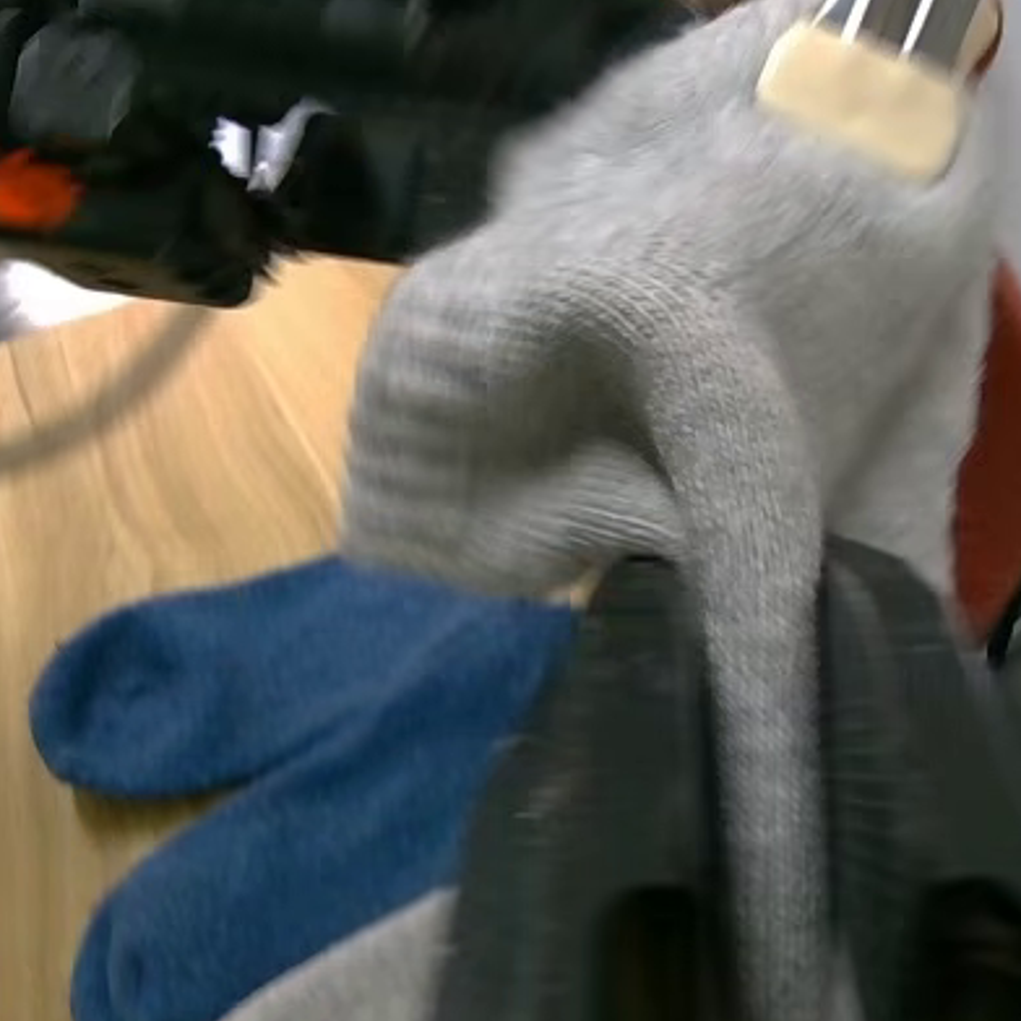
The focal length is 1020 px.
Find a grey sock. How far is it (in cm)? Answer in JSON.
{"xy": [696, 350], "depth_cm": 8.6}
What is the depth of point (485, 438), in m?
0.10
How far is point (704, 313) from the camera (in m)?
0.09
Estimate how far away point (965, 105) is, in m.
0.11
